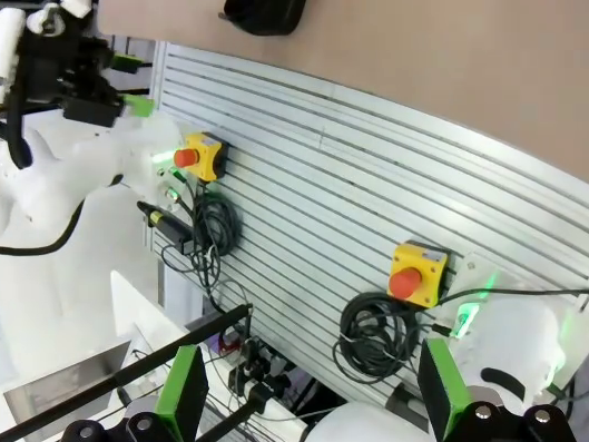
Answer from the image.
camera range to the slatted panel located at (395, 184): 0.61 m
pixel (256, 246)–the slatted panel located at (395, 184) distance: 0.35 m
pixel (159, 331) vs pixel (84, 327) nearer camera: Pixel (159, 331)
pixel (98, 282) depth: 2.13 m
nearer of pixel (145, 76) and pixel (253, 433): Pixel (253, 433)
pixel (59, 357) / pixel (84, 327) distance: 0.26 m
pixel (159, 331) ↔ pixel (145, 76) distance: 1.74 m
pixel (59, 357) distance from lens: 2.08 m
